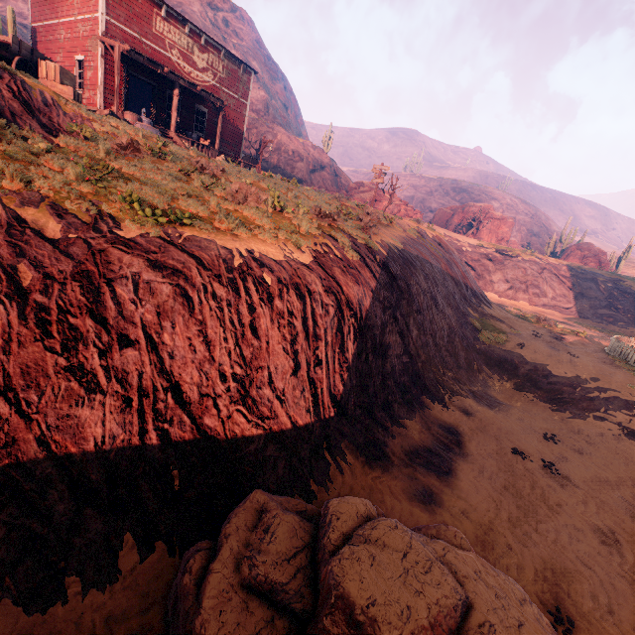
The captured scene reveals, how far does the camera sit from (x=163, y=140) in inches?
534

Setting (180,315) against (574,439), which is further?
(574,439)

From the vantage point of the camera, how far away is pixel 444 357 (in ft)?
45.9

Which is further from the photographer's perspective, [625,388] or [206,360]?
[625,388]

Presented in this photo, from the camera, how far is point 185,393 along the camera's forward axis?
596 centimetres

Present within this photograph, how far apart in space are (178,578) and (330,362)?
5.49m

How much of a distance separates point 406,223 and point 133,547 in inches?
844

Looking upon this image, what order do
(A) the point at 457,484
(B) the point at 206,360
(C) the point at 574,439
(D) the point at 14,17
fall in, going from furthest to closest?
(D) the point at 14,17
(C) the point at 574,439
(A) the point at 457,484
(B) the point at 206,360

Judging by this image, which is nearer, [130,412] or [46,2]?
[130,412]

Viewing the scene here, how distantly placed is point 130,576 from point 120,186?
7.99 metres

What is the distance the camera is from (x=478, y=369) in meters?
15.6

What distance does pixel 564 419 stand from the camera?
1327cm

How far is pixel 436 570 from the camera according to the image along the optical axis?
400cm

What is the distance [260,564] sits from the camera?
12.6ft

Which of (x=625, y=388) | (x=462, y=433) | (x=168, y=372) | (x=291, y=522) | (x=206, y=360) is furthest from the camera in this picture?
(x=625, y=388)

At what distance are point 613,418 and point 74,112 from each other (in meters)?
23.1

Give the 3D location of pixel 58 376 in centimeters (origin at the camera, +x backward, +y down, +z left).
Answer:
(-494, 92, 404)

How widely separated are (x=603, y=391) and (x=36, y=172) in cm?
2080

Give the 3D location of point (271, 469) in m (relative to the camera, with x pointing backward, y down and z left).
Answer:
(-6.43, 3.08, 0.93)

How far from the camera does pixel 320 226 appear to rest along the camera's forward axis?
1148cm

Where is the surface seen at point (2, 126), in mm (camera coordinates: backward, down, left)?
(-7672, -4615, 7612)

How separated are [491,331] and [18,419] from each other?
64.0 feet

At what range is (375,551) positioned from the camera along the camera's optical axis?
155 inches
